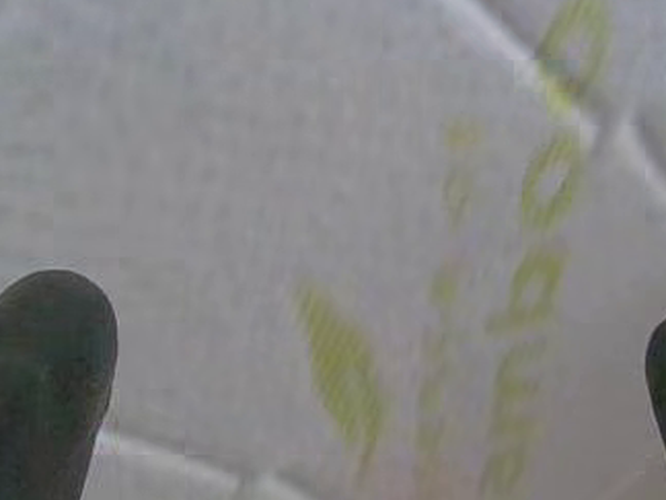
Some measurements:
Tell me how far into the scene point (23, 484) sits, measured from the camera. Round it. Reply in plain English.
Close to 3in.
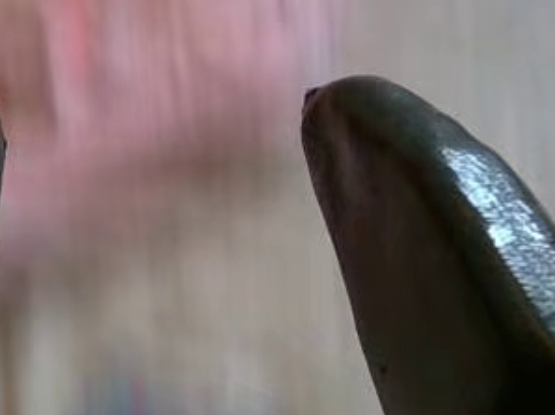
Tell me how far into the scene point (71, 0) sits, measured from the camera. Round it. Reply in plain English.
Close to 24in.
